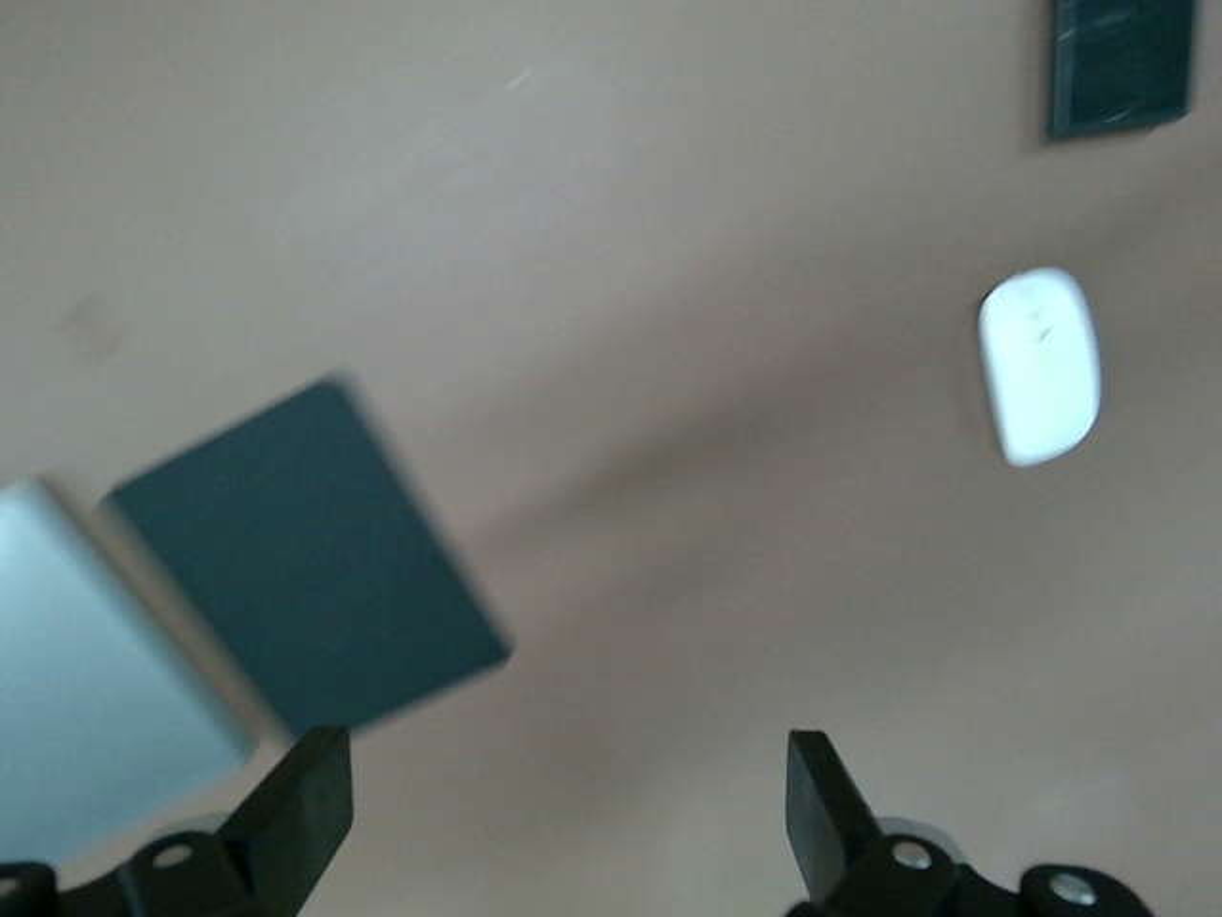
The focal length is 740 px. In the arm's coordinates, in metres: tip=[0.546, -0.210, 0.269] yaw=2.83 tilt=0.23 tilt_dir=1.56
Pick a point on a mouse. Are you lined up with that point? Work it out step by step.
Mouse: at (1041, 363)
Spot straight below the gripper: (564, 428)
Gap right in the image ≈ 0.281 m
Gap up in the image ≈ 0.032 m
Image right, in the arm's axes = (cos(yaw), sin(yaw)) = (cos(2.83), sin(2.83)) = (-0.952, 0.307)
Image up, in the arm's axes = (-sin(yaw), cos(yaw)) = (-0.307, -0.952)
Move = gap right × image right + gap up × image up = 0.281 × (-0.952, 0.307) + 0.032 × (-0.307, -0.952) = (-0.277, 0.056) m
Target = tip + move = (0.546, -0.210) + (-0.277, 0.056) = (0.269, -0.154) m
Length of the move = √((-0.277)² + 0.056²) = 0.283 m
Lined up (within 0.02 m)? 0.283 ≥ 0.02, so no
